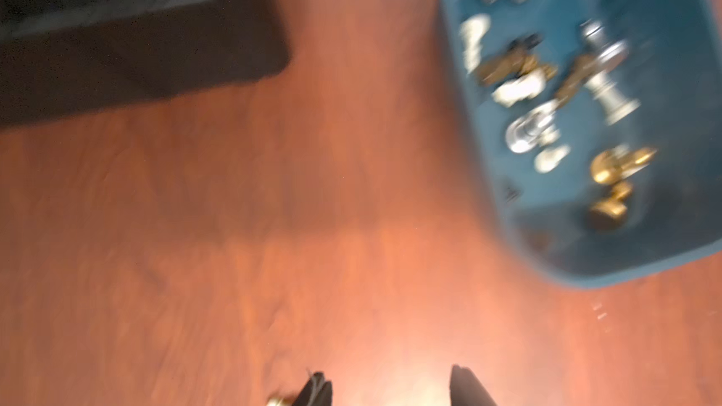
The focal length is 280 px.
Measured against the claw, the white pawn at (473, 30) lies right.
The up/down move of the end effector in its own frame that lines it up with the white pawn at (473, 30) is 11 centimeters up.
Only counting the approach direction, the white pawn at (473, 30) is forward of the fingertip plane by 21 centimeters.
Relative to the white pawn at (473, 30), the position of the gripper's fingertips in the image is lower.
